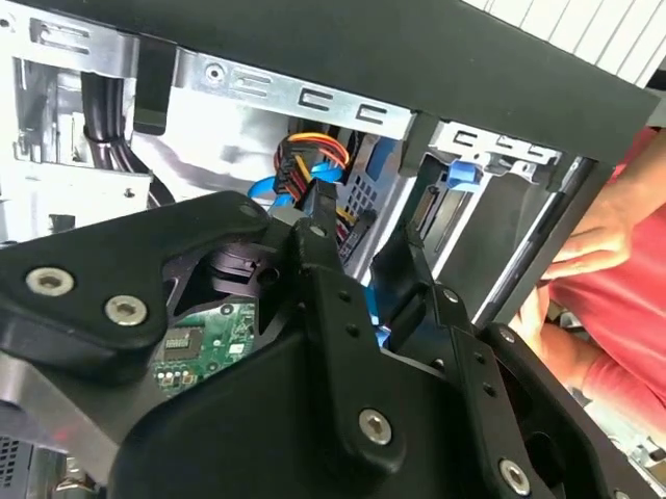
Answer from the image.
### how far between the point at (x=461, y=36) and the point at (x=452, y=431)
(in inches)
The distance is about 4.9 inches.

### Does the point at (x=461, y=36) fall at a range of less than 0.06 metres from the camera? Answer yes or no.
No.

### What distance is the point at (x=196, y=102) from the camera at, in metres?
The point at (x=196, y=102) sits about 0.279 metres away.

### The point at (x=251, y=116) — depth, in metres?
Somewhere near 0.299 metres.

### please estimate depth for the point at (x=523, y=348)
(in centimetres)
About 11.3 centimetres.

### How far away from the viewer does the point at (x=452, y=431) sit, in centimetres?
Around 7.8 centimetres.

